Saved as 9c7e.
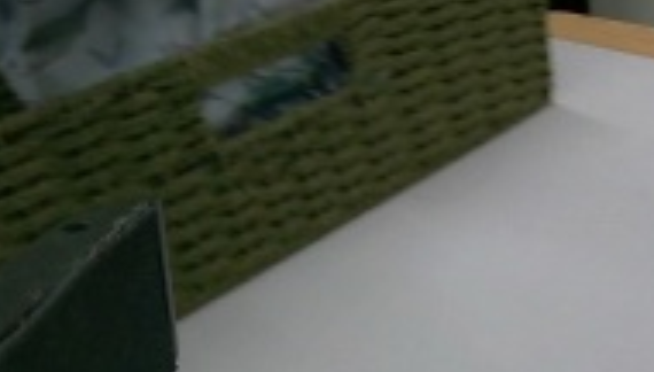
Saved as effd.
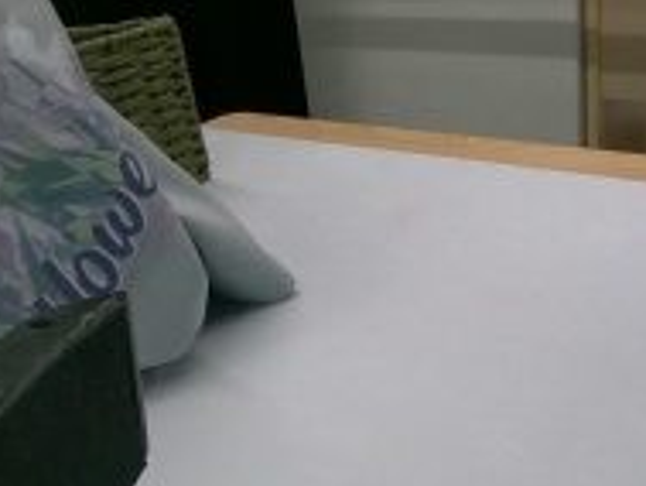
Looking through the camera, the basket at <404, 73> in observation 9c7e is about 407 mm away.
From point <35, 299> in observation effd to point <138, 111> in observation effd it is 241 mm.
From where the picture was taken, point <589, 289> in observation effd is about 353 mm away.
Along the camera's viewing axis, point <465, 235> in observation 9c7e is 379 mm out.
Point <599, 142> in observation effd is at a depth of 1595 mm.
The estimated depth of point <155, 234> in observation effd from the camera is 321 mm.
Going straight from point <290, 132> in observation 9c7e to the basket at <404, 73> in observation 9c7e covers 74 mm.
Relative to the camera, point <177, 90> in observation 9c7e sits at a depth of 343 mm.
